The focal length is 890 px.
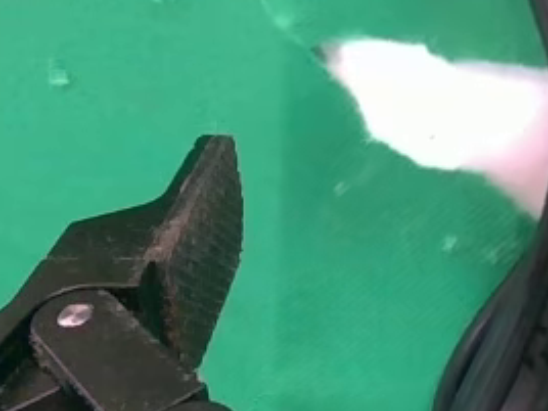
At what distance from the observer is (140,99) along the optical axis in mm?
254

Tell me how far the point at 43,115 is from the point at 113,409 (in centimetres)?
18.7

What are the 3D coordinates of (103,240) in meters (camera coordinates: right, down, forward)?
(-0.023, 0.004, 0.133)

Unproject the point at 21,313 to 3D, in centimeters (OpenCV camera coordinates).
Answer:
(-3.0, 1.3, 12.0)

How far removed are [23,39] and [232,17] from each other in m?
0.073

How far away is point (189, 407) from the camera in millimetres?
98

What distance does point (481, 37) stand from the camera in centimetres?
19.6

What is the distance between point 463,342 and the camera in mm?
201

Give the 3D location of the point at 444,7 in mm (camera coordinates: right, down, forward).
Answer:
(39, -46, 199)

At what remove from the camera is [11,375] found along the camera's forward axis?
117mm

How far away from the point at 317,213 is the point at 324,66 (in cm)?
3.7

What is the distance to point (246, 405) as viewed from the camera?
0.251m

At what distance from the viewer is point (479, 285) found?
0.207 meters

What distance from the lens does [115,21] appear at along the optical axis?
254mm

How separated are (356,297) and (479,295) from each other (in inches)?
1.30

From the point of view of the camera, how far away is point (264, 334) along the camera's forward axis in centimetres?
24.4
